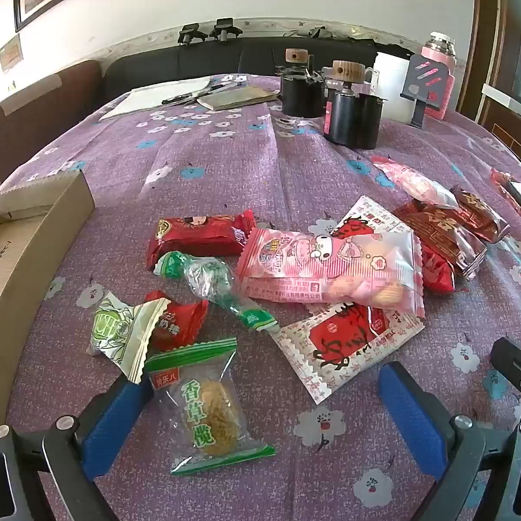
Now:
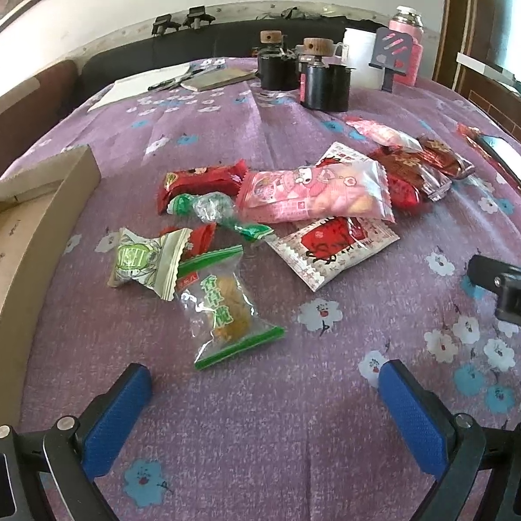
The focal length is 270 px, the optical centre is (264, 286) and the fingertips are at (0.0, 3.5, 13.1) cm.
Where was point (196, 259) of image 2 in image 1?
[179, 352]
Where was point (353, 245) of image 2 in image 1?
[371, 343]
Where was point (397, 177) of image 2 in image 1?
[431, 247]
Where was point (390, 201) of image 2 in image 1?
[422, 287]
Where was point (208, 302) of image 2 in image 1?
[188, 416]
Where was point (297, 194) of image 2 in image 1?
[311, 272]
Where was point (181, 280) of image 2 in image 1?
[160, 374]
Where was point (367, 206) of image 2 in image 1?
[396, 297]
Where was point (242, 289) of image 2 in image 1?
[230, 397]
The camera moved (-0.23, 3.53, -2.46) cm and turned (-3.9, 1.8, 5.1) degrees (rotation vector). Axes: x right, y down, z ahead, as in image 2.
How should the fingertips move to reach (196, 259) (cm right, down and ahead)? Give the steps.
Match in image 1: (179, 352)
Lens distortion: small
With the camera's turn undone = (179, 352) rotated by (3.9, -1.8, -5.1) degrees = (176, 341)
Parallax in y = 341 - 259 = 82 px
Pixels from centre = 341 - 286 = 55 px
Depth = (focal length · move down - pixels from centre · move ahead) / parallax = (270 · 3.53 - 55 · (-2.46)) / 82 = (953.1 - (-135.3)) / 82 = 1088.4 / 82 = 13.3 cm
Right of the camera = (x - centre x) · depth / focal length = (196 - 264) · 13.3 / 270 = -3.3 cm
Down from the camera = (y - centre y) · depth / focal length = (259 - 286) · 13.3 / 270 = -1.3 cm
From the fingertips = (right, down, depth) - fingertips = (-3.3, -1.3, 13.3) - (0.0, 3.5, 13.1) = (-3.3, -4.8, 0.2) cm
Between the fingers? no
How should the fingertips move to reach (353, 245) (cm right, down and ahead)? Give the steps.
Match in image 1: (371, 343)
Lens distortion: small
With the camera's turn undone = (371, 343) rotated by (3.9, -1.8, -5.1) degrees = (364, 314)
Parallax in y = 314 - 245 = 69 px
Pixels from centre = 314 - 286 = 28 px
Depth = (focal length · move down - pixels from centre · move ahead) / parallax = (270 · 3.53 - 28 · (-2.46)) / 69 = (953.1 - (-68.88)) / 69 = 1021.98 / 69 = 14.8 cm
Right of the camera ≈ 5.1 cm
Down from the camera ≈ -2.3 cm
From the fingertips = (right, down, depth) - fingertips = (5.1, -2.3, 14.8) - (0.0, 3.5, 13.1) = (5.1, -5.8, 1.7) cm
Between the fingers? no
